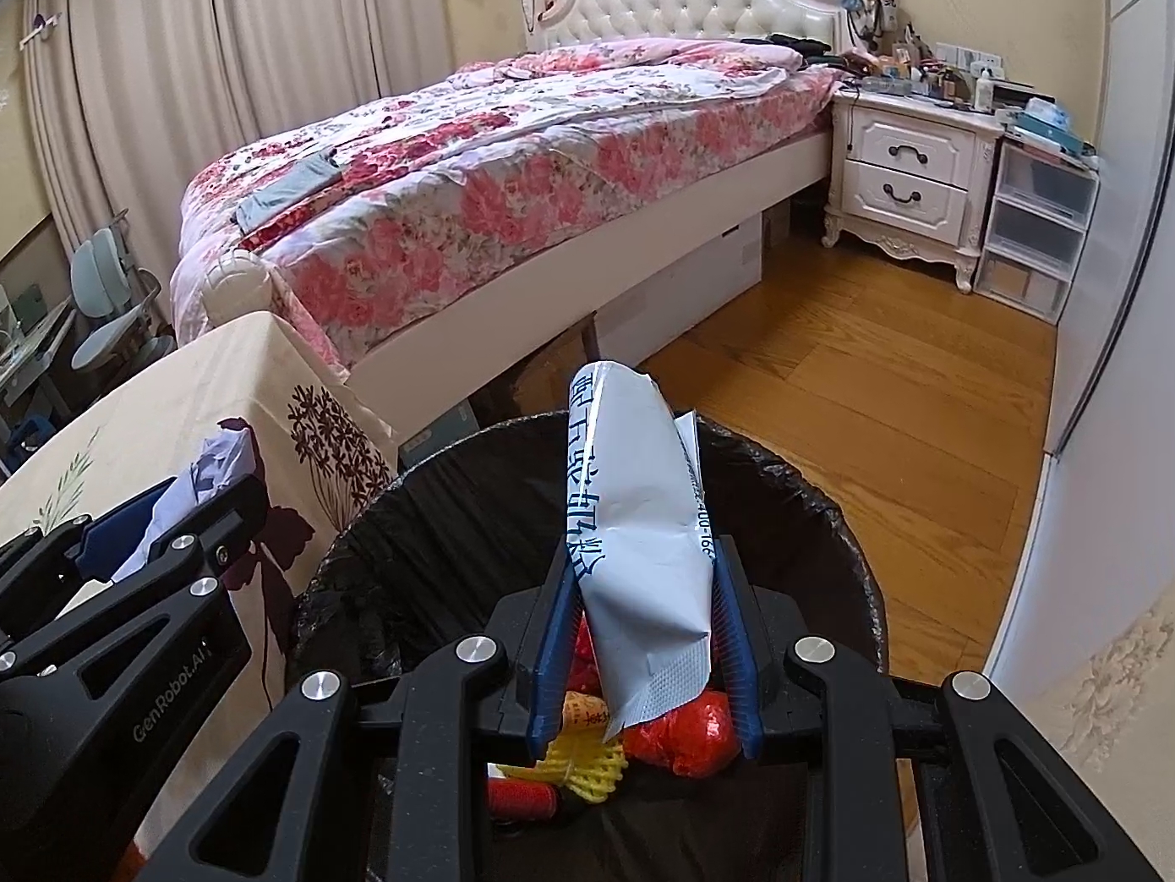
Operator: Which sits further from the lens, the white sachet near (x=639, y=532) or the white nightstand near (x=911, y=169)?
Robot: The more distant is the white nightstand.
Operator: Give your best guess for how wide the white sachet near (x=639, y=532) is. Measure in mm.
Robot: It measures about 32 mm.
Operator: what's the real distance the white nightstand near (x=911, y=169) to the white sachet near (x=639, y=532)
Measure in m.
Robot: Best guess: 1.611 m.
